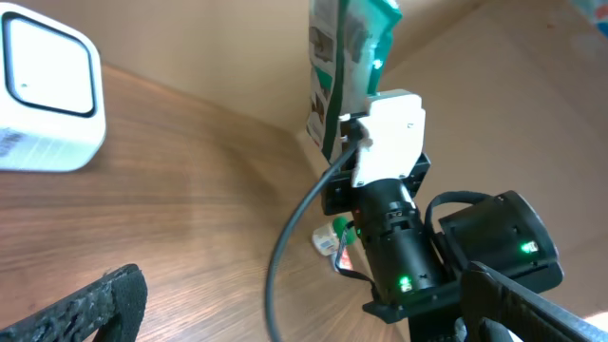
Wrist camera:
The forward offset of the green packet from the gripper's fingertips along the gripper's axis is 19.2cm.
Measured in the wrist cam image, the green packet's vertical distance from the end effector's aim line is 7.6cm up.
